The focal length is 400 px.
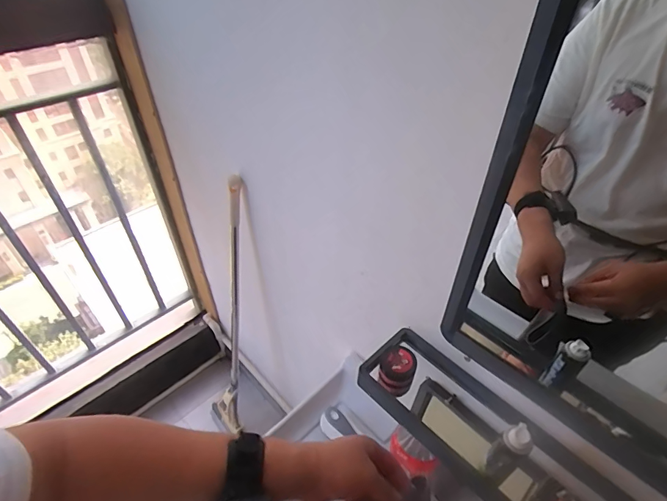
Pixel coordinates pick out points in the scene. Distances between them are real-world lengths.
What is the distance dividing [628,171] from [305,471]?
766 millimetres

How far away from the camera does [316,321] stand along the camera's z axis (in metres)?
1.537

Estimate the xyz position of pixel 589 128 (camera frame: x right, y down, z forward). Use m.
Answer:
(0.499, -0.237, 0.785)

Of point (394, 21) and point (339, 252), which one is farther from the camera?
point (339, 252)

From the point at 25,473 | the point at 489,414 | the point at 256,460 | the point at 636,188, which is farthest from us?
the point at 636,188

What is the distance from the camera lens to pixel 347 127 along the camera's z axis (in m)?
1.065

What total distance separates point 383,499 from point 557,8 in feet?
1.646

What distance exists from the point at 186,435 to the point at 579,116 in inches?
34.48

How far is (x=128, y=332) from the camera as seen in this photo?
156.3 centimetres

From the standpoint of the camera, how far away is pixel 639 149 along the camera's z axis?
73.2 cm

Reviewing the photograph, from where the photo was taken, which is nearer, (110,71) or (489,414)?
(489,414)

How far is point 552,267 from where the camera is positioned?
70.2cm

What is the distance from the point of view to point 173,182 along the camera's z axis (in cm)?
138.2

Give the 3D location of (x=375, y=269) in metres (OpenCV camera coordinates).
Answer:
(0.149, 0.069, 1.434)

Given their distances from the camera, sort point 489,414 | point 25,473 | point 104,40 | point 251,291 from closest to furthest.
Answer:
point 25,473 < point 489,414 < point 104,40 < point 251,291

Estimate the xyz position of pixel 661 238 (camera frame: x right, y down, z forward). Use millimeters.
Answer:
(618, -22, 760)

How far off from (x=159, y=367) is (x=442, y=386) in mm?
1325

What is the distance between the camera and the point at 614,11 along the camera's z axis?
0.734 meters

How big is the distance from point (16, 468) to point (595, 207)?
0.936m

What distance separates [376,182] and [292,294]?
22.71 inches

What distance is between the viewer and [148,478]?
401 millimetres

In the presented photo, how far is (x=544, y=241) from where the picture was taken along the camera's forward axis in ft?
2.316

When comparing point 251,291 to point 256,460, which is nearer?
point 256,460
